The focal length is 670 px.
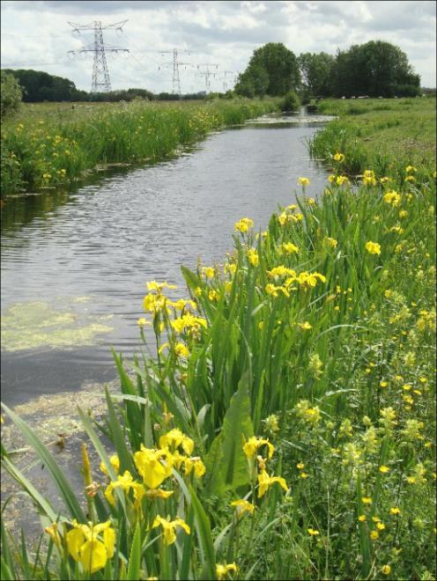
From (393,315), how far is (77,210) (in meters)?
6.98

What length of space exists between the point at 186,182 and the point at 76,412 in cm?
916

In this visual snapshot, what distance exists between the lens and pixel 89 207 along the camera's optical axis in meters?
9.81

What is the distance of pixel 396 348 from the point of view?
3209 millimetres

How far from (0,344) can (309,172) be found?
31.5ft

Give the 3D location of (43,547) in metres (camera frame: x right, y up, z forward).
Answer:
(-0.61, -0.90, 2.33)

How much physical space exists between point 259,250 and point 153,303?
4.68ft

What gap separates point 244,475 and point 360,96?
70.4 m

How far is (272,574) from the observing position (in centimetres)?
177

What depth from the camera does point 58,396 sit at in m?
3.72

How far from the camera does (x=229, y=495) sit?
206cm

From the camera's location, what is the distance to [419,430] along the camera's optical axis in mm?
2686

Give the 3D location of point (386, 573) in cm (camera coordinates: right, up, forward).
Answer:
(42, -71, 167)

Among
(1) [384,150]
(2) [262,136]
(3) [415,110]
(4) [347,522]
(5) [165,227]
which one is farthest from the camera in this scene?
(3) [415,110]

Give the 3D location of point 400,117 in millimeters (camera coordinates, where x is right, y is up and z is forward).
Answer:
(6205, 5904, 22781)

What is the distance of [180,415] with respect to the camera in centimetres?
231

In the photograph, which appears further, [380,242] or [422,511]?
[380,242]

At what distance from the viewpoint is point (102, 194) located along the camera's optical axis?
11.0 m

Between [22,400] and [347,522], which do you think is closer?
[347,522]

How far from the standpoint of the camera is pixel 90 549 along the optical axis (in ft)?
3.84

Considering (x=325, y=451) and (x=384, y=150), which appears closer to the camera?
(x=325, y=451)

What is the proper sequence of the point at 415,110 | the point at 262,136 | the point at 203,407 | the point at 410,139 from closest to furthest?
the point at 203,407
the point at 410,139
the point at 262,136
the point at 415,110

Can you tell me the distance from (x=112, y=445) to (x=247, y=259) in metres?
1.26
